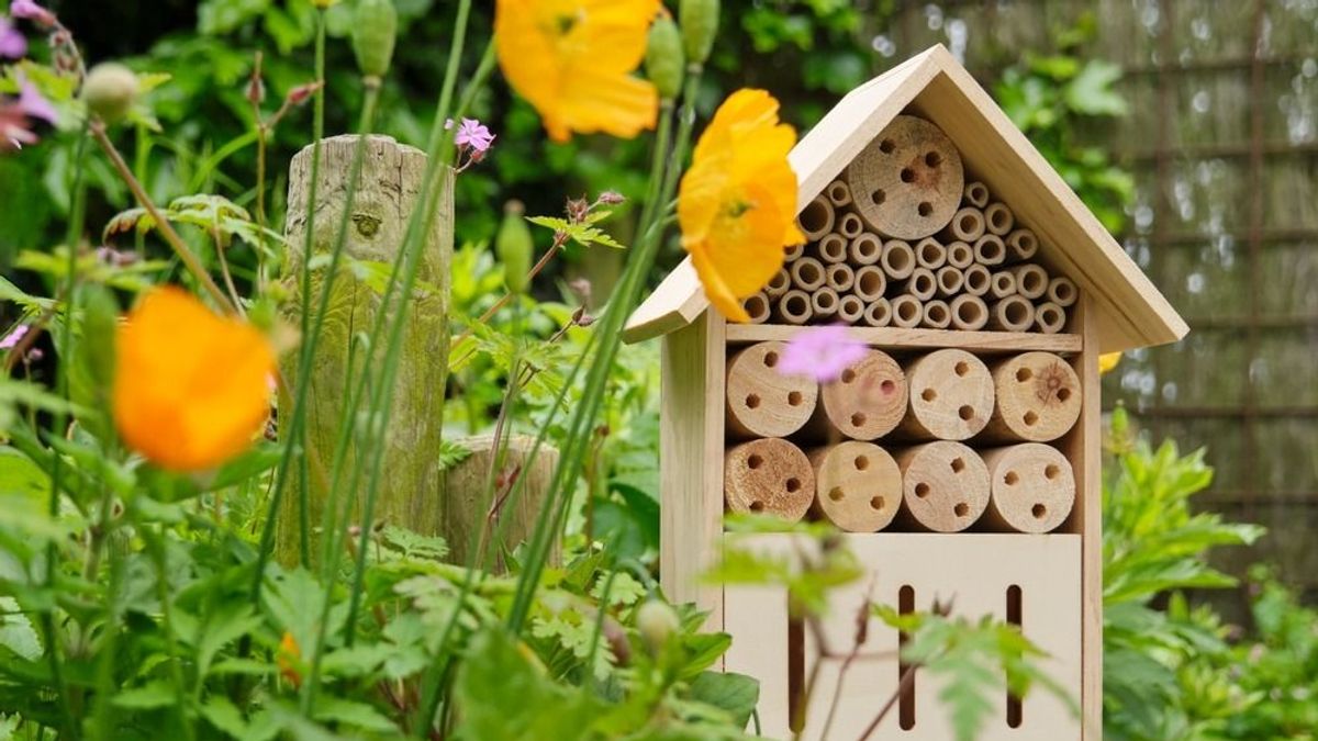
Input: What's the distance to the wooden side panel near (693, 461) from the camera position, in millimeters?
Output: 896 mm
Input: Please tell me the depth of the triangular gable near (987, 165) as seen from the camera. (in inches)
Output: 37.0 in
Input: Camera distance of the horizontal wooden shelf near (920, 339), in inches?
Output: 36.3 in
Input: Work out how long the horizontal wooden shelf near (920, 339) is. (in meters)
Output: 0.148 m
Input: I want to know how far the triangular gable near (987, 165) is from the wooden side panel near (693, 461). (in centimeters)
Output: 18.3 cm
